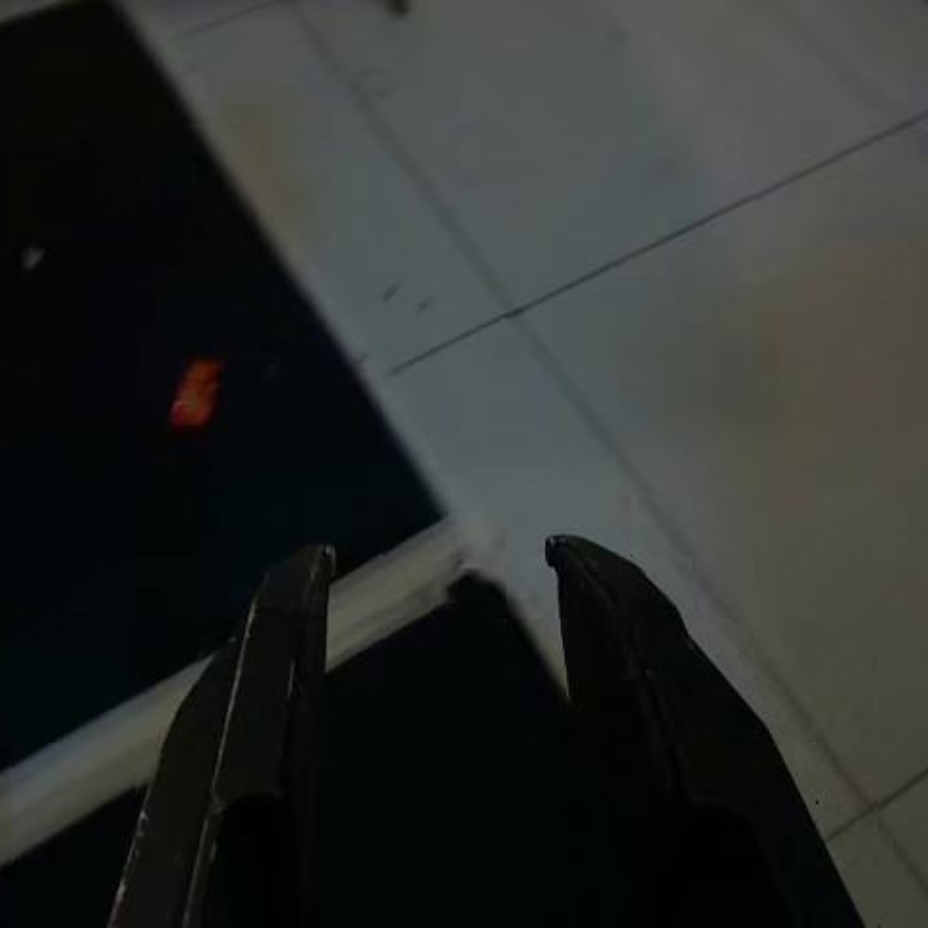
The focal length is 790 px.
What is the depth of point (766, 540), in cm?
82.6
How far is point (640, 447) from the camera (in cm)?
84.9
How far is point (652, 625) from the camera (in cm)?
8.7
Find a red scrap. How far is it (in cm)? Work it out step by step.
Location: (196, 387)
Endpoints: (187, 430), (203, 360)
Size in pixels = √((203 - 187)² + (430 - 360)²) = 72 px
Actual size ≈ 8.2 cm
Depth = focal length · actual size / size in pixels = 790 · 8.2 / 72 = 90.0 cm
